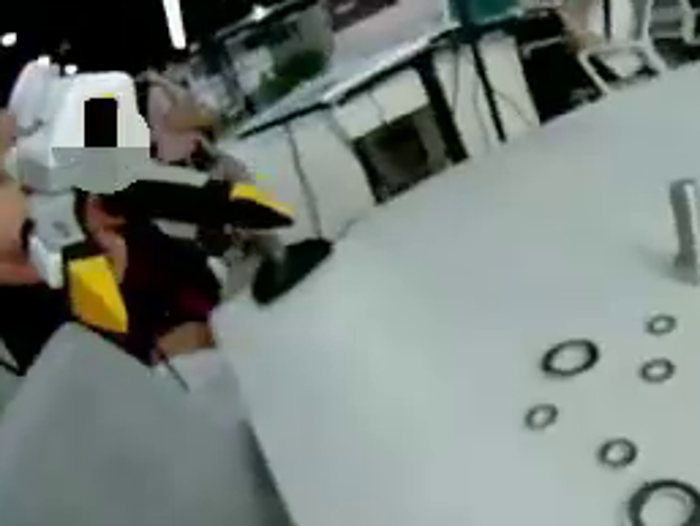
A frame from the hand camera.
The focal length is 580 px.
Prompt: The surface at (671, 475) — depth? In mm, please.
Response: It's roughly 209mm from the lens.

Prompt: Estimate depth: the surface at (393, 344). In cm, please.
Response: Roughly 47.0cm from the viewpoint.

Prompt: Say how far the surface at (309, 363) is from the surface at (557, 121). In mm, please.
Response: 623mm or so.

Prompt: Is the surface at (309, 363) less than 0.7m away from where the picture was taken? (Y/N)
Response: Y

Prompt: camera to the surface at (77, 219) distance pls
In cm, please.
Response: About 31.1cm from the camera.

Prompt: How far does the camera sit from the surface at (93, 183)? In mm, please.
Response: Approximately 333mm.

